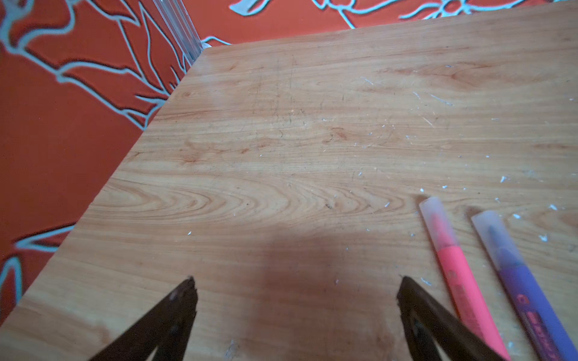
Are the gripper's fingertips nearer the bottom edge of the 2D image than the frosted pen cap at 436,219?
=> yes
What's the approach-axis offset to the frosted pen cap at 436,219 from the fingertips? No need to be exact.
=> 2 inches
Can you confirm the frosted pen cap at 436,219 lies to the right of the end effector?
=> yes
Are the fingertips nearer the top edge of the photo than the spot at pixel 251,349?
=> yes
